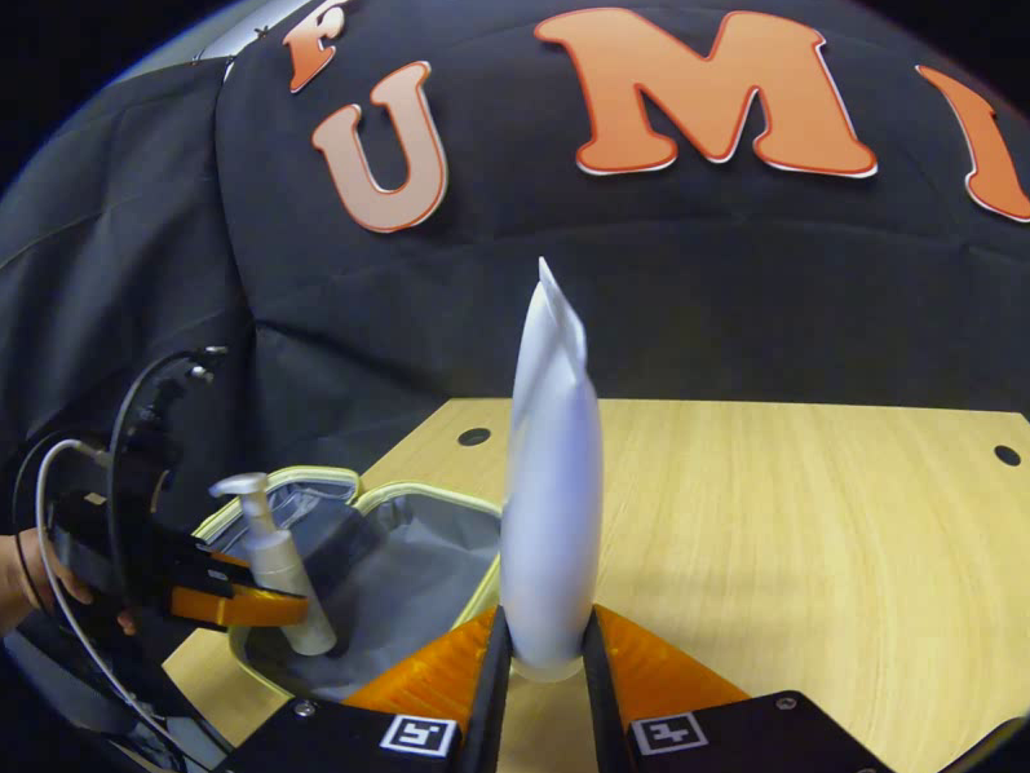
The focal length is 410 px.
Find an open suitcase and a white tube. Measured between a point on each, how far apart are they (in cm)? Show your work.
Open suitcase: at (407, 574), depth ≈ 38.8 cm
White tube: at (551, 498), depth ≈ 10.2 cm
Gap in the image plane ≈ 20.3 cm
Depth gap = 38.8 - 10.2 = 28.6 cm
Distance = √(gap in the image plane² + depth gap²) = √(20.3² + 28.6²) = 35.1 cm
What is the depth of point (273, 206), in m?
0.51
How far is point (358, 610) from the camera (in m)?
0.35
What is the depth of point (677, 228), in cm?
40.8
